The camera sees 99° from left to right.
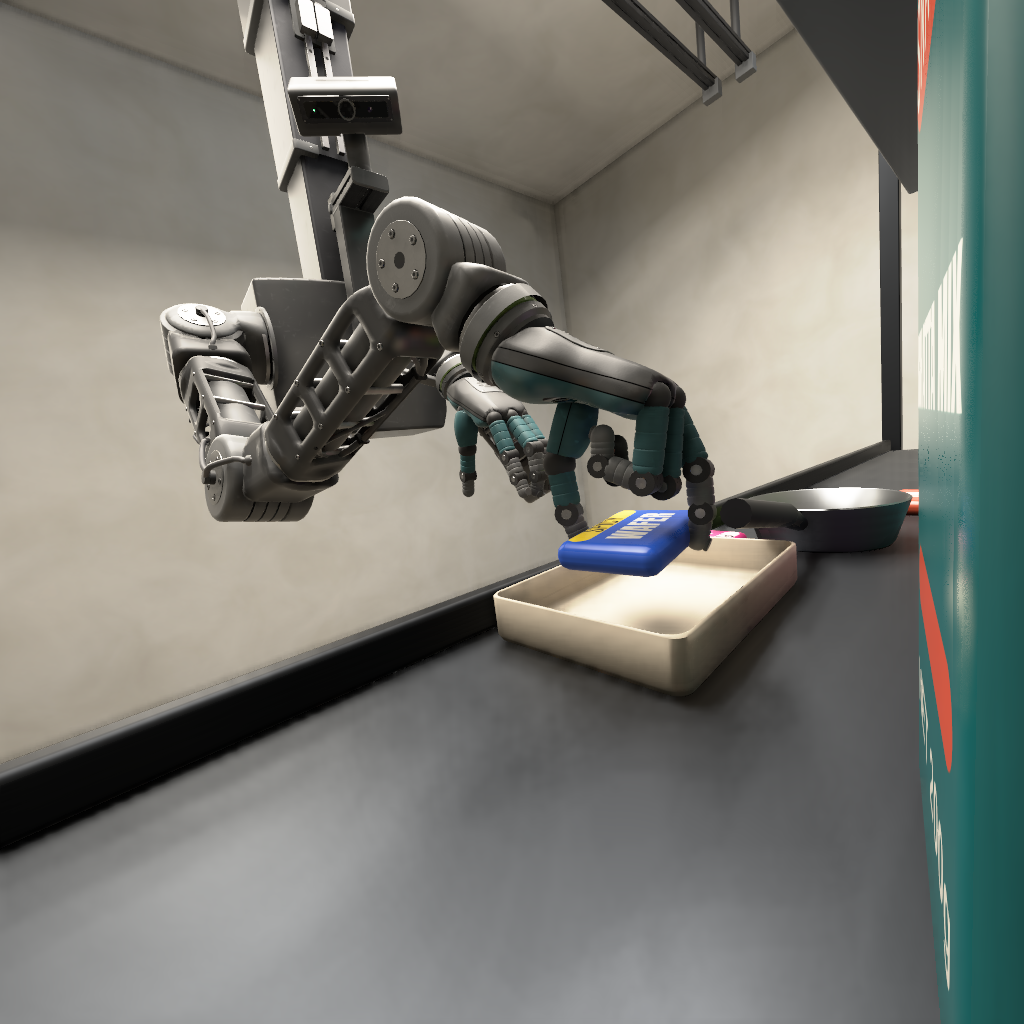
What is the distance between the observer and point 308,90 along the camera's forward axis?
0.601 m

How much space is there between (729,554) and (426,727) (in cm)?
28.7

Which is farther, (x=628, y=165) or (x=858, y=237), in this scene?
(x=628, y=165)

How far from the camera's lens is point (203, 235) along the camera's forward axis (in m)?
2.154

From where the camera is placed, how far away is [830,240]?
7.702 feet

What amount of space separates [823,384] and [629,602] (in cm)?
285.9

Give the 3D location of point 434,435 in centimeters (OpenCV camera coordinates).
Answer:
(-53.8, -53.1, 300.4)

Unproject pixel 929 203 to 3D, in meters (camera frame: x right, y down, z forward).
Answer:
(0.085, -0.063, 0.088)

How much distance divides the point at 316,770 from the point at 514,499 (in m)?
3.294

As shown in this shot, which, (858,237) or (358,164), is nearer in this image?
(358,164)

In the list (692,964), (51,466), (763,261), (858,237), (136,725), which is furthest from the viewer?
(763,261)

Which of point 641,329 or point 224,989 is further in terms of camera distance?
point 641,329

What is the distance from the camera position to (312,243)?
77.3 cm

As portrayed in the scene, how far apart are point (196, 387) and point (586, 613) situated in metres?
0.592

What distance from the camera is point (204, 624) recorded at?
2.192 m

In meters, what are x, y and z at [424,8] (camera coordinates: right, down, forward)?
(-0.395, -2.274, 1.956)

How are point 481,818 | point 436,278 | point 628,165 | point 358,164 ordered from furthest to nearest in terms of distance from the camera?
point 628,165 > point 358,164 > point 436,278 > point 481,818

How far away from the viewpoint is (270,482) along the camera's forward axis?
416 millimetres

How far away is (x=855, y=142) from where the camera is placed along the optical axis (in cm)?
220.2

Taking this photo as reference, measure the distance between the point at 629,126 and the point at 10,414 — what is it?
3.718 metres

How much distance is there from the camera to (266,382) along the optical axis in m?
0.724

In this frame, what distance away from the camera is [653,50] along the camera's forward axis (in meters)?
2.323

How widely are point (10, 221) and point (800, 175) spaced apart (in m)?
3.743
